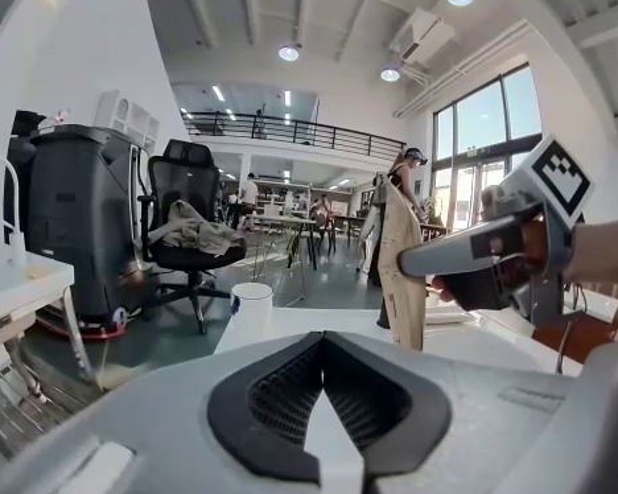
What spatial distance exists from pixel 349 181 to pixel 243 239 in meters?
6.348

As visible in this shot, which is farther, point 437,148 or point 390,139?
point 390,139

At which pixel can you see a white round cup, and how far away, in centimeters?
(251, 309), 33.2 centimeters

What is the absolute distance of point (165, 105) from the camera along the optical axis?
97.43 inches

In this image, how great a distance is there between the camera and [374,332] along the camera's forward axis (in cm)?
41.0

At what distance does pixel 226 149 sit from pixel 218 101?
345.8 cm

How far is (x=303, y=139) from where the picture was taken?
19.682 ft

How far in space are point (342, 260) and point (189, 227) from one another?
2566mm

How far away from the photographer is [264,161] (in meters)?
6.373

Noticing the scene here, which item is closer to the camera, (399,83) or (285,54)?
(285,54)

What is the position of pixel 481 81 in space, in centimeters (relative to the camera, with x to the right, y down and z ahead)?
(406.7, -397.1, 284.0)

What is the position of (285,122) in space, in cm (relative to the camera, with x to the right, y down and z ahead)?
(-85.7, -427.2, 613.3)

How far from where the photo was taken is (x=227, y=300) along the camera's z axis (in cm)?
148.9

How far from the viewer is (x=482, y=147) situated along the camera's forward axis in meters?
3.314

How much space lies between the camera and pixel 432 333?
0.396 metres

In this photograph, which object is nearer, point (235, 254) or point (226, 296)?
point (235, 254)

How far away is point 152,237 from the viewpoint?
101.3 cm

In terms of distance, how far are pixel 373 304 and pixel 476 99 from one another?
19.055ft
